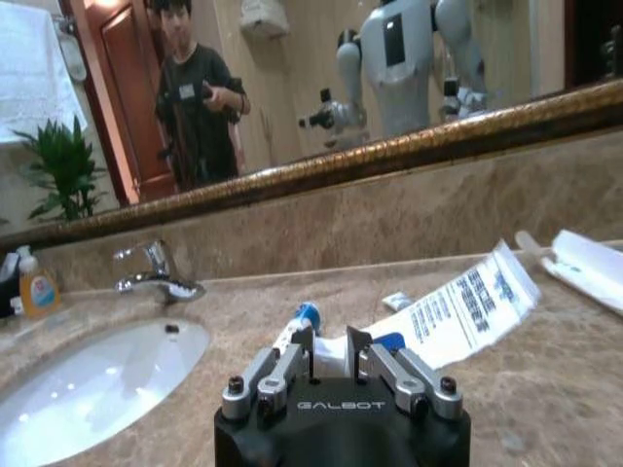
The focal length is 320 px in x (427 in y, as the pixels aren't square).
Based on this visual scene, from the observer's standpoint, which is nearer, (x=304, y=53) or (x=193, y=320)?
(x=193, y=320)

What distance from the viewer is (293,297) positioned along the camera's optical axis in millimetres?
603

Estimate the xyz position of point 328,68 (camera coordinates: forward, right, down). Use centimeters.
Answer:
(274.3, 13.1, -112.5)

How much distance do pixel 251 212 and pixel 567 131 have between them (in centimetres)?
60.1

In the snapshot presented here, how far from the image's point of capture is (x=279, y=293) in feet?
2.08

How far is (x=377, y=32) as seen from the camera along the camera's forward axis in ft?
4.16

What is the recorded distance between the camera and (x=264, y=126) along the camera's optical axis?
2585 mm

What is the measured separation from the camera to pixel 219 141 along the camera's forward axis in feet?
5.83

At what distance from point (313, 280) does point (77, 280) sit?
84.7cm

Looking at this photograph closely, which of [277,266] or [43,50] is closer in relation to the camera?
[277,266]

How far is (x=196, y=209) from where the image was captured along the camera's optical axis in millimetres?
758

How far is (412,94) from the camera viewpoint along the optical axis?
50.92 inches

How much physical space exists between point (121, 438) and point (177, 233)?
45.1 centimetres

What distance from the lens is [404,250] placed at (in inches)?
23.45

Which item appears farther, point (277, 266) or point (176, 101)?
point (176, 101)

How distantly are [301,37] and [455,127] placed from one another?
268.8 cm

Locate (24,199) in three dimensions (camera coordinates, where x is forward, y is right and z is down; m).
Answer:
(1.190, -1.090, -0.118)

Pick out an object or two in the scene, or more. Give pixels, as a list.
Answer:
- printed tube (457,306)
